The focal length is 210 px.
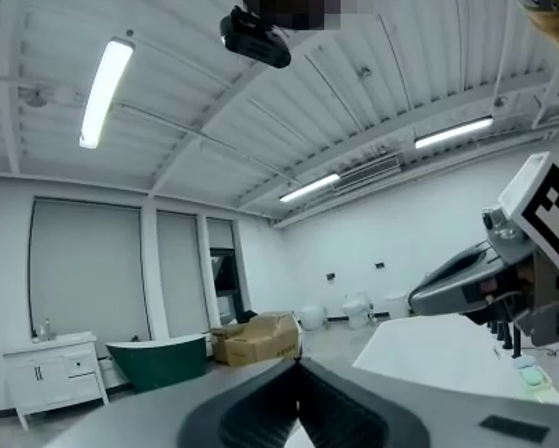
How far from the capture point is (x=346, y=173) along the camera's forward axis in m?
3.459

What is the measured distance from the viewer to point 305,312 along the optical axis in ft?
12.808

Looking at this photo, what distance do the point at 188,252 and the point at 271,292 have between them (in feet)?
6.476

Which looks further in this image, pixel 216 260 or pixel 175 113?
pixel 216 260

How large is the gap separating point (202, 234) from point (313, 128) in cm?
249.3

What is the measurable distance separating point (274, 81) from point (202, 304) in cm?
330.5

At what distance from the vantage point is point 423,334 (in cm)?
112.5

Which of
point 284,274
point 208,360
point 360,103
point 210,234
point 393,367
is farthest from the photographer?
point 284,274

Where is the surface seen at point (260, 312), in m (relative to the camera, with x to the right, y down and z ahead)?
(-0.409, 1.792, 3.948)

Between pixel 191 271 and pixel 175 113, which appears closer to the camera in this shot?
pixel 175 113

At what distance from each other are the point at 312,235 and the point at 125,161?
12.549 ft

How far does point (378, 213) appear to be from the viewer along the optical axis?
12.897ft

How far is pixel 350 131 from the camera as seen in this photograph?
2724mm

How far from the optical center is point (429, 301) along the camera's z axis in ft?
0.536

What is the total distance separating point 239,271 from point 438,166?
4237 millimetres

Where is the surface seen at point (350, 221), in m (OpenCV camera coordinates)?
(1.513, -0.067, 4.268)

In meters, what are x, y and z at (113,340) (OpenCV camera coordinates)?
(-2.203, 1.411, 2.036)

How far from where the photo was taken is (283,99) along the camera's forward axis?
209.9 cm

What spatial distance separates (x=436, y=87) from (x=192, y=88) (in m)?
2.666

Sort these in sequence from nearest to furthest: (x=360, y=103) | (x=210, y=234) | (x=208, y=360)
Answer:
(x=360, y=103), (x=208, y=360), (x=210, y=234)

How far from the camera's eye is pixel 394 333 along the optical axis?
1.248 meters

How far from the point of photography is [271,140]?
107.07 inches

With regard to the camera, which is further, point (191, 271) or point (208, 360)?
point (191, 271)
